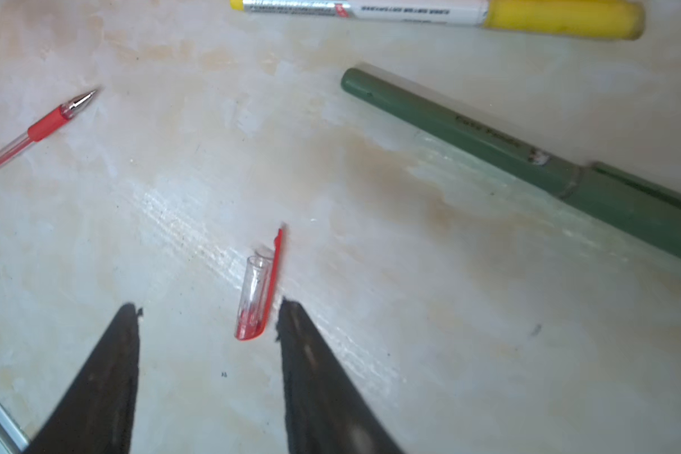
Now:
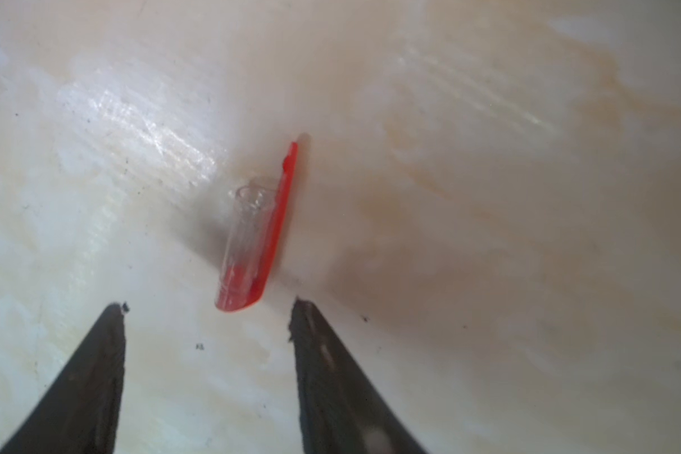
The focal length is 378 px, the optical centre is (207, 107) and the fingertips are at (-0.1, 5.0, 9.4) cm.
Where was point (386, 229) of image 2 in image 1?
[337, 285]
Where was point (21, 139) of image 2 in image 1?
[118, 222]
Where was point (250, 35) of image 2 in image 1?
[256, 166]
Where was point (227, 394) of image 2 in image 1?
[242, 415]
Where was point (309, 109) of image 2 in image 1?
[288, 210]
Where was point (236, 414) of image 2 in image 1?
[248, 432]
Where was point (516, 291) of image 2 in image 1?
[414, 328]
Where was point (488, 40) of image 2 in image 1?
[376, 176]
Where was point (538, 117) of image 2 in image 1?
[407, 219]
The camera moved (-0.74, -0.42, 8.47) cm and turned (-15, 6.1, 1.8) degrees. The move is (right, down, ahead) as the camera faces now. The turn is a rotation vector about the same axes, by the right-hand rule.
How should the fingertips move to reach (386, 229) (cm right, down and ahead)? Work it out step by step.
Match in image 1: (337, 285)
Lens distortion: small
Without the rotation = (337, 285) rotated by (15, -6.1, -1.8) degrees = (288, 169)
Parallax in x = 288 - 386 = -98 px
Pixels from centre = 288 - 207 = 81 px
Depth = (focal length * move right - pixels from centre * move ahead) / parallax = (378 * (-0.74) - 81 * 8.47) / (-98) = (-279.72 - 686.07) / (-98) = -965.79 / (-98) = 9.9 cm
Right of the camera ≈ 4.7 cm
Down from the camera ≈ 3.0 cm
From the fingertips = (right, down, depth) - fingertips = (4.7, 3.0, 9.9) - (-0.1, 5.0, 9.4) = (4.8, -2.0, 0.5) cm
Between the fingers? maybe
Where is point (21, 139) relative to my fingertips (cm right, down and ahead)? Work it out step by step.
Match in image 1: (118, 222)
Lens distortion: small
Without the rotation = (118, 222) rotated by (15, -6.1, -1.8) degrees = (81, 125)
Parallax in x = 81 - 21 = 60 px
Pixels from centre = 81 - 207 = -126 px
Depth = (focal length * move right - pixels from centre * move ahead) / parallax = (378 * (-0.74) - (-126) * 8.47) / 60 = (-279.72 - (-1067.22)) / 60 = 787.5 / 60 = 13.1 cm
Right of the camera = (x - centre x) * depth / focal length = (21 - 207) * 13.1 / 378 = -6.4 cm
Down from the camera = (y - centre y) * depth / focal length = (139 - 107) * 13.1 / 378 = 1.1 cm
From the fingertips = (right, down, depth) - fingertips = (-6.4, 1.1, 13.1) - (-0.1, 5.0, 9.4) = (-6.3, -3.9, 3.7) cm
Between the fingers? no
